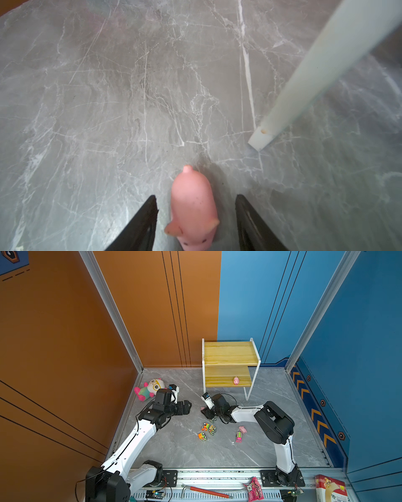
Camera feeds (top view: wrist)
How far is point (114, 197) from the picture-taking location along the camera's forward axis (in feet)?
0.394

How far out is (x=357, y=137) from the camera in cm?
11.6

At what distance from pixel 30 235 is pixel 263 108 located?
226mm

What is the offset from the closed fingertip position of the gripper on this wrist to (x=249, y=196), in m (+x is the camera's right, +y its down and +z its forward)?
(0.041, 0.003, 0.014)

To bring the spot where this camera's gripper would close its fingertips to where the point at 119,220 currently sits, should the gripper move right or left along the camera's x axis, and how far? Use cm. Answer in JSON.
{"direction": "left", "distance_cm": 6.3}

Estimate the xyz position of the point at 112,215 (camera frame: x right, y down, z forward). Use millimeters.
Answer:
(-69, 71, 115)

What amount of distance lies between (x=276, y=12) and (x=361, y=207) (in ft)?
0.684

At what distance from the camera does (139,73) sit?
0.171 meters

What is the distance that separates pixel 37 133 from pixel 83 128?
0.055 meters

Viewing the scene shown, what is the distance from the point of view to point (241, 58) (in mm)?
162

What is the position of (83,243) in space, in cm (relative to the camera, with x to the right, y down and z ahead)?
(-8.9, 8.8, 11.0)

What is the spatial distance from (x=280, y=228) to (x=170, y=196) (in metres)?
0.084

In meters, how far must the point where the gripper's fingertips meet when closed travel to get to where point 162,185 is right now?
0.038

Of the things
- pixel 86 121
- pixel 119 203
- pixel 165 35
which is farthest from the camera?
pixel 165 35

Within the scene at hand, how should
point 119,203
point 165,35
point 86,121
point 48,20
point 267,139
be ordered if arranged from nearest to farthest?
point 267,139
point 119,203
point 86,121
point 165,35
point 48,20

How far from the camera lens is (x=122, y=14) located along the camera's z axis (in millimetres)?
222

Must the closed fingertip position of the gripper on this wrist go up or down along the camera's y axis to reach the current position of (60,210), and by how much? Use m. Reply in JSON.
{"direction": "down", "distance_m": 0.020}

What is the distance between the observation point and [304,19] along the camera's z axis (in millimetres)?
174

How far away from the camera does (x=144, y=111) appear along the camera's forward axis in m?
0.150

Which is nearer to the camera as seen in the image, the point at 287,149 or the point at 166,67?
the point at 287,149

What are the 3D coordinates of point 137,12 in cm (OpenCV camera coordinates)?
(-9.3, -16.0, 22.0)

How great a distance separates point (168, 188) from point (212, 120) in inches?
2.67

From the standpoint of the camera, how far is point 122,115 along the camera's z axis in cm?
15.1

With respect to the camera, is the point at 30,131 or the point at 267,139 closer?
the point at 267,139

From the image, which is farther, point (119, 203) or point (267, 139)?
point (119, 203)

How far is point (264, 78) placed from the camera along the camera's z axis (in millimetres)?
148

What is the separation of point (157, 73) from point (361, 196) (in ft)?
0.676
